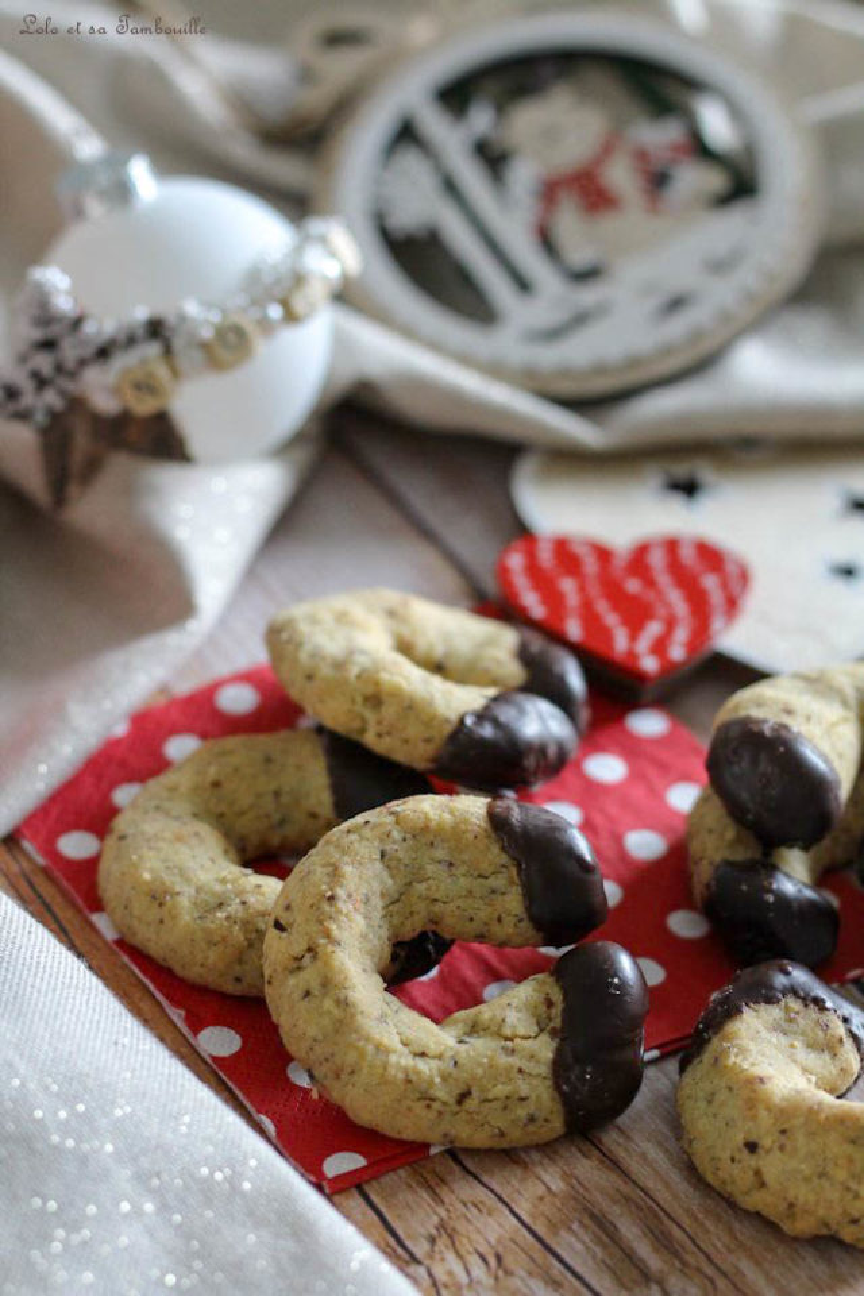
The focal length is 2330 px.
[request] Compared to 0.02 m, is the ring shaped cookie @ x=489, y=1042 wider? (yes/no)
[reply] yes
[request] Compared to 0.04 m, is the white christmas ornament ball wider? (yes/no)
[reply] yes
[request] Estimate the dark chocolate tip @ x=598, y=1034's real width, not how big it looks in the image. Answer in metres.
[reply] 0.013 m
[request] Can you measure the white christmas ornament ball @ x=203, y=272 to the dark chocolate tip @ x=598, y=1034 in metres?
[reply] 0.189 m
[request] Which is more close to camera, the dark chocolate tip @ x=598, y=1034 or the white christmas ornament ball?
[reply] the dark chocolate tip
